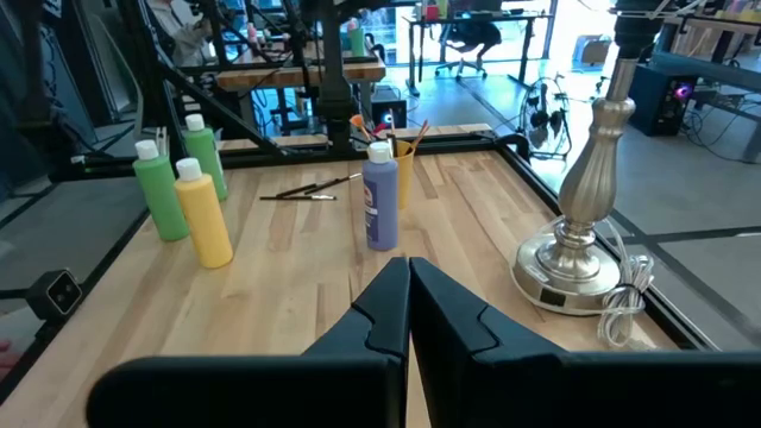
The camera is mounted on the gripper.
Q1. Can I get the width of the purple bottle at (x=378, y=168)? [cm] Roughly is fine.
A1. 5 cm

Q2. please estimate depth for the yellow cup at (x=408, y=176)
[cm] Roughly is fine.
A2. 66 cm

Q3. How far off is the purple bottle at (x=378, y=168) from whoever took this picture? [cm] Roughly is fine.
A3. 53 cm

